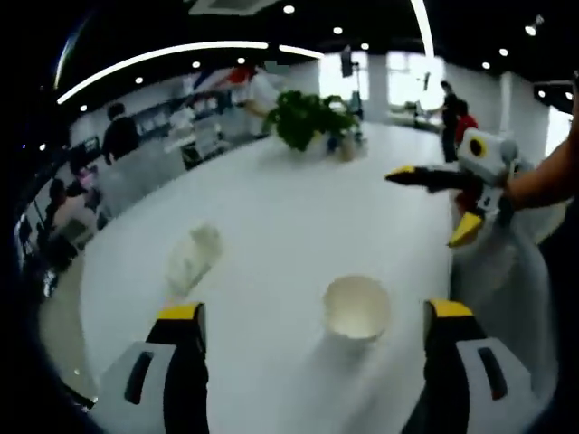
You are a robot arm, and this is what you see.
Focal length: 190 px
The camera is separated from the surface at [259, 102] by 1247 mm.
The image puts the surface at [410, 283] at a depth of 288 mm.
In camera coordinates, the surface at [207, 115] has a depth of 3982 mm.
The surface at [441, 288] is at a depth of 265 mm.
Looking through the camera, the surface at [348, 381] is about 177 mm away.
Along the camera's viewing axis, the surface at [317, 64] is 4213 mm out.
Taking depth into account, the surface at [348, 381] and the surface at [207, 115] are 5576 mm apart.
